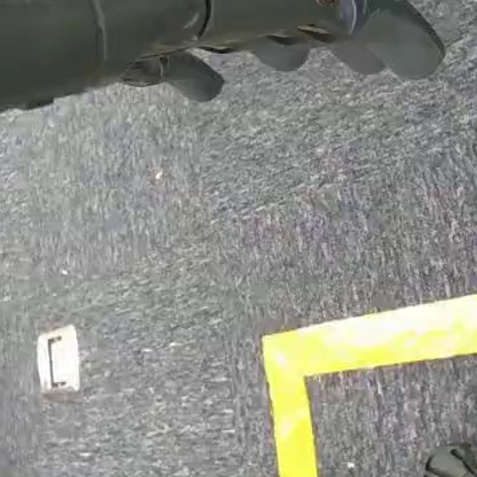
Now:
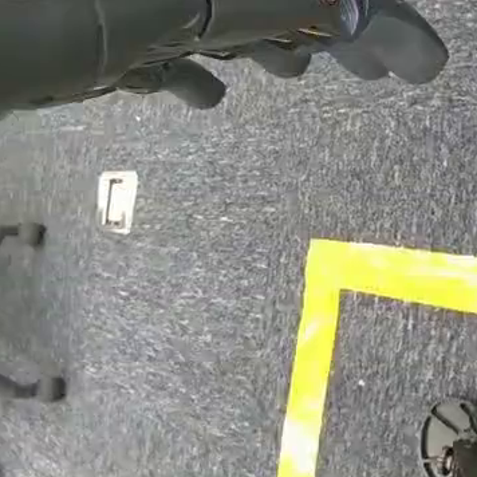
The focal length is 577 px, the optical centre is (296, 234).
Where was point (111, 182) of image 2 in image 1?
[50, 343]
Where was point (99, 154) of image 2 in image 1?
[32, 319]
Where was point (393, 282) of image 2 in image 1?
[351, 353]
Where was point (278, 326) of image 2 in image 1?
[253, 435]
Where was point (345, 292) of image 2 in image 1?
[309, 379]
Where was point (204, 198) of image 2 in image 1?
[148, 330]
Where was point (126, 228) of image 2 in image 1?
[75, 385]
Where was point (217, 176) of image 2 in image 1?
[156, 304]
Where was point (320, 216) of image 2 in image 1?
[266, 312]
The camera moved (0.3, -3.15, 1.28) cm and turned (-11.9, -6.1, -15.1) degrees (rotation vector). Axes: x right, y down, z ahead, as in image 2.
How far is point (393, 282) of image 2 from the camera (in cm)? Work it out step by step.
Match in image 1: (351, 353)
Lens distortion: small
With the camera's turn undone = (351, 353) rotated by (11.9, 6.1, 15.1) degrees = (394, 252)
Shift in y = 252 - 282 = -30 px
Pixels from centre = 252 - 234 = 18 px
Depth = (focal length · move down - pixels from centre · move ahead) / shift = (577 · (-3.15) - 18 · 1.28) / (-30) = (-1817.55 - 23.04) / (-30) = -1840.59 / (-30) = 61.4 cm
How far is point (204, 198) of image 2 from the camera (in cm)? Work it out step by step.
Match in image 1: (148, 330)
Lens distortion: small
With the camera's turn undone = (148, 330) rotated by (11.9, 6.1, 15.1) degrees = (209, 177)
Shift in y = 177 - 198 = -21 px
Pixels from centre = 177 - 234 = -57 px
Depth = (focal length · move down - pixels from centre · move ahead) / shift = (577 · (-3.15) - (-57) · 1.28) / (-21) = (-1817.55 - (-72.96)) / (-21) = -1744.59 / (-21) = 83.1 cm
